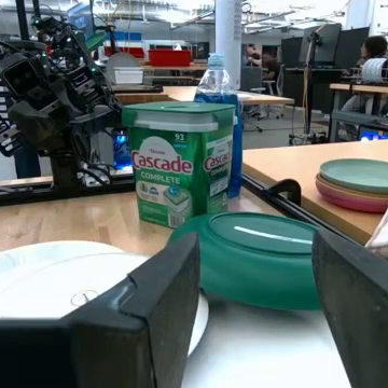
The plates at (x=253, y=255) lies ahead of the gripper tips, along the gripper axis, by 224 millimetres.
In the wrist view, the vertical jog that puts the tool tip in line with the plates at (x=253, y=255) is 133 millimetres down.
